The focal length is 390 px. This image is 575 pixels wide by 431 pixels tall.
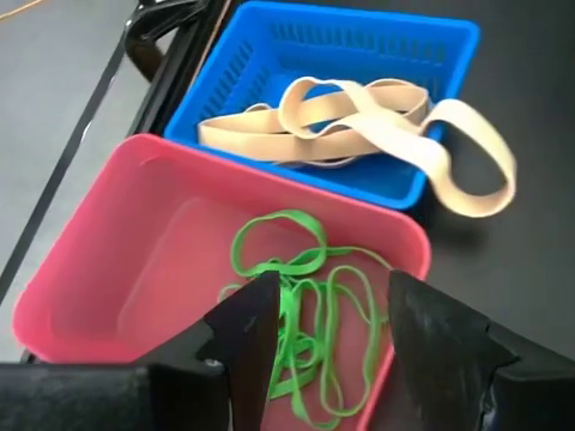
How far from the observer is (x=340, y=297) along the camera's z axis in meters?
0.22

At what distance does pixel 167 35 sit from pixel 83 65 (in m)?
1.73

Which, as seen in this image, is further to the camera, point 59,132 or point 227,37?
point 59,132

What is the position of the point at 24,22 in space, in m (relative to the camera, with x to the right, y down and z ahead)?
(-1.387, -1.021, 2.091)

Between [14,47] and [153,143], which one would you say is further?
[14,47]

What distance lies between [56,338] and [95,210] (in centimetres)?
7.2

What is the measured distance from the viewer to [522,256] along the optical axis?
199 millimetres

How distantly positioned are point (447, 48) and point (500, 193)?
9.0 centimetres

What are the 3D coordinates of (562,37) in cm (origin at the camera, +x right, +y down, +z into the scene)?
(17.6, -11.4, 24.0)

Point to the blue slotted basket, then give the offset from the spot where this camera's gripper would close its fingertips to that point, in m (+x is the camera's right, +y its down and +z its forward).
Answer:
[370,60], offset (0.039, -0.119, 0.137)

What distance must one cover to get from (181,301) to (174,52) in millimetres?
208

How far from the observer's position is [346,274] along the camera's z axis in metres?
0.22

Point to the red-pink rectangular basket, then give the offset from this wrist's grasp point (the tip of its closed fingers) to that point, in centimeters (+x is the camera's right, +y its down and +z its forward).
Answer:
(107, 269), offset (-12.5, 1.4, 13.3)

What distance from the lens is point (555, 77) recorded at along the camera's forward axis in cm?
23.2

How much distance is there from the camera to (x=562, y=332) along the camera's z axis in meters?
0.18

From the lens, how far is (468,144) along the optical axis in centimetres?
23.3

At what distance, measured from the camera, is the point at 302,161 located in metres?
0.24

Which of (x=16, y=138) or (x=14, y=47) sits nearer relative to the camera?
(x=16, y=138)

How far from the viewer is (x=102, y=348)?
228mm
